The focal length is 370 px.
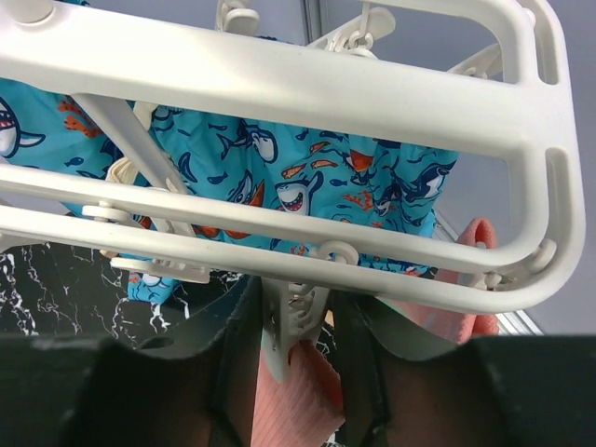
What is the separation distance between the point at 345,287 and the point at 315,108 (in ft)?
0.175

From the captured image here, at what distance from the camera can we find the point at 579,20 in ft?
0.811

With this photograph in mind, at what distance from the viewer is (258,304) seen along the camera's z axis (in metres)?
0.129

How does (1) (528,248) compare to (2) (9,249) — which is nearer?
(1) (528,248)

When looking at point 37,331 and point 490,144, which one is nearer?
point 490,144

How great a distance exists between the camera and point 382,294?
109mm

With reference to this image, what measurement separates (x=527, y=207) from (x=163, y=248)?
4.37 inches

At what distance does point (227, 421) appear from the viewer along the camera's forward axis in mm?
77

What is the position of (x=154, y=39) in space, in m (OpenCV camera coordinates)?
(-0.043, -0.054, 0.104)

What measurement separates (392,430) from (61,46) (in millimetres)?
126

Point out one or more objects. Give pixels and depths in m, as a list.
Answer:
- white clip [291, 321]: 0.133 m

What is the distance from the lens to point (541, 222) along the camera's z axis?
0.363ft

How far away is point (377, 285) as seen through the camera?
4.24 inches

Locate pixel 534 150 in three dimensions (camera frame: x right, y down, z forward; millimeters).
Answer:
(72, -24, 112)

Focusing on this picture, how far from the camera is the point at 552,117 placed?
117 mm

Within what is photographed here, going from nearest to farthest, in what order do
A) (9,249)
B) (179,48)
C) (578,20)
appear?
(179,48)
(578,20)
(9,249)

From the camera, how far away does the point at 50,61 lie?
0.100 m

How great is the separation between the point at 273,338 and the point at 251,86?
9.0 cm
